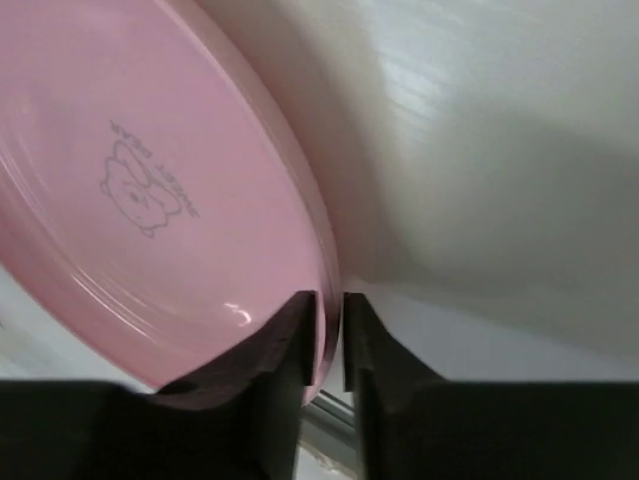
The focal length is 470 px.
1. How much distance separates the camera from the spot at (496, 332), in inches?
Close to 5.4 inches.
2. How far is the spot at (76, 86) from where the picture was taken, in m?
About 0.162 metres.
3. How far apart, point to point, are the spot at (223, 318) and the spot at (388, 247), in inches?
I'd say 3.6 inches.
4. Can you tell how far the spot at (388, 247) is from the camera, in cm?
About 14.1 centimetres.
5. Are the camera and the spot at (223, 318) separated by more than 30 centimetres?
no
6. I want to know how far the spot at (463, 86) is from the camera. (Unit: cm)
I'd estimate 10.3 centimetres.
